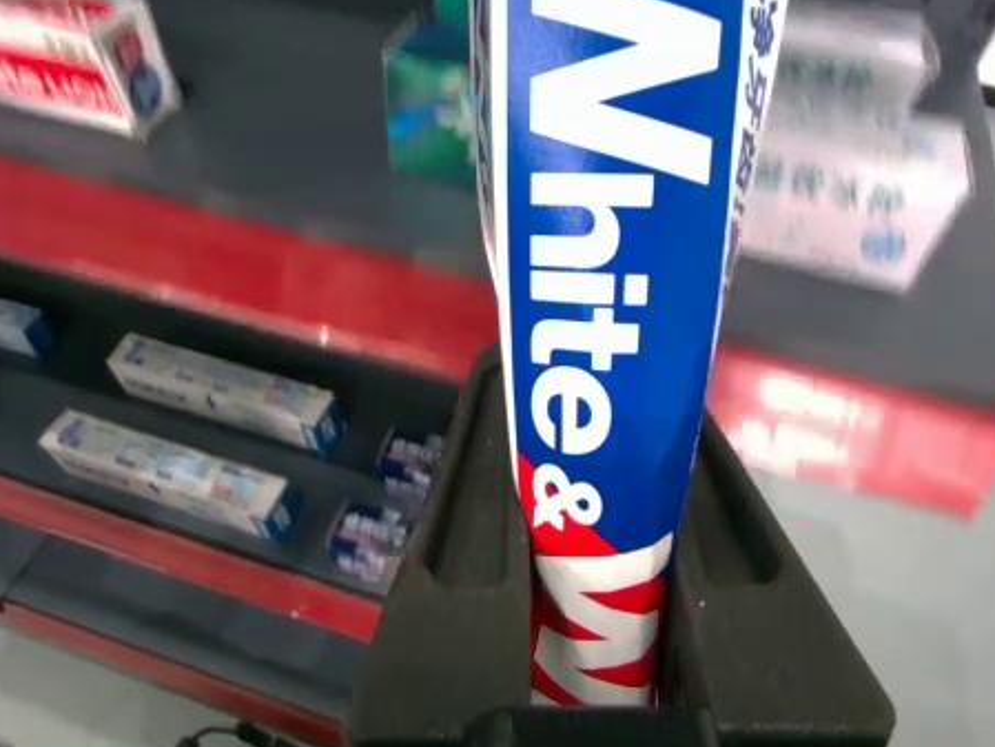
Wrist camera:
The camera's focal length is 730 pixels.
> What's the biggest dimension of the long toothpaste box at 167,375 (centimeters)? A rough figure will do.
Roughly 26 cm.
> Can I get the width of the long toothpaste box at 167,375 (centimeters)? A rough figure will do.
Roughly 6 cm.
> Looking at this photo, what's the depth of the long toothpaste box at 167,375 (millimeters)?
Roughly 773 mm.
